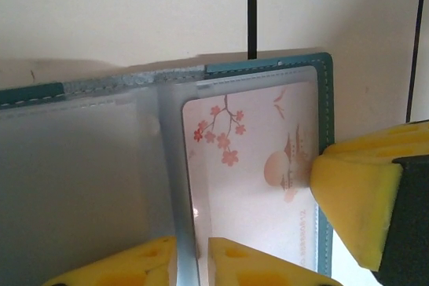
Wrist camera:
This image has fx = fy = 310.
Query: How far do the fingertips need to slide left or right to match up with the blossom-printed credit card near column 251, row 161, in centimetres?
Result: Approximately 2.2 cm right.
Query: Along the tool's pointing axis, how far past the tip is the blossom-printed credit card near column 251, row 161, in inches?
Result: Around 1.2 in forward.
